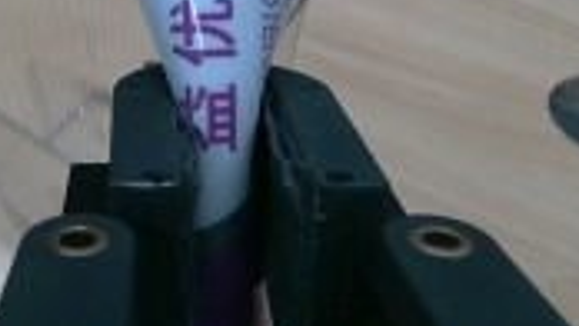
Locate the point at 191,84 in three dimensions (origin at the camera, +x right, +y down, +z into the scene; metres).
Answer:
(-0.012, -0.010, 0.090)

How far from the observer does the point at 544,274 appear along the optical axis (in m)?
0.325

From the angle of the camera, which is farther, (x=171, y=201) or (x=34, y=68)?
(x=34, y=68)

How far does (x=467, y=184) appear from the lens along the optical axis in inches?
13.64

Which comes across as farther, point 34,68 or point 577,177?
point 577,177

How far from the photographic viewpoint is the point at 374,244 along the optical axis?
0.079 m

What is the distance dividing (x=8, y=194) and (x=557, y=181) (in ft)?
0.796

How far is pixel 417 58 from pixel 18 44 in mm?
206

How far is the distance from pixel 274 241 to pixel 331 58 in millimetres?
298

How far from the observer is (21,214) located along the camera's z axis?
0.306m

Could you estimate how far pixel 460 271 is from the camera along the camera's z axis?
2.85 inches

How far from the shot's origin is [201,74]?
9.0cm

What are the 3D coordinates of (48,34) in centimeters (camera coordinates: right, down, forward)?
(-10.2, -5.4, 29.2)

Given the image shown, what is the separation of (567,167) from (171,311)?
308 mm

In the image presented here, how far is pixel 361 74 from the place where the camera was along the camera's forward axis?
1.236 feet

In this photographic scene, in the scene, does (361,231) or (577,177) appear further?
(577,177)

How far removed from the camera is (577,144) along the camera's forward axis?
0.366m

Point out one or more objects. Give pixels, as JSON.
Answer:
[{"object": "clear square plastic container", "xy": [21, 54]}]
